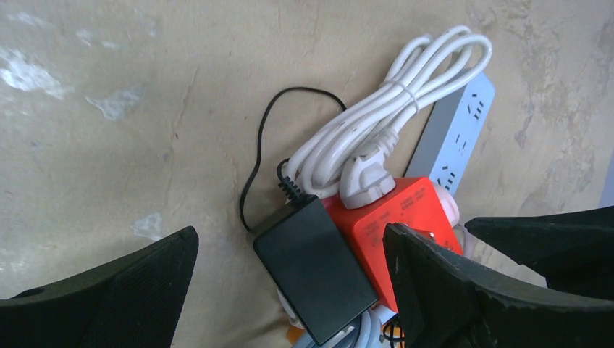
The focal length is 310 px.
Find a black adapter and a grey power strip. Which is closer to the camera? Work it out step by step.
Black adapter: pixel (303, 251), depth ≈ 16.4 cm
Grey power strip: pixel (446, 144), depth ≈ 26.0 cm
Compare the depths: 16.4 < 26.0
Answer: black adapter
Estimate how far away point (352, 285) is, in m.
0.171
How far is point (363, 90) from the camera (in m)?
0.238
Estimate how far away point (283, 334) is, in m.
0.246
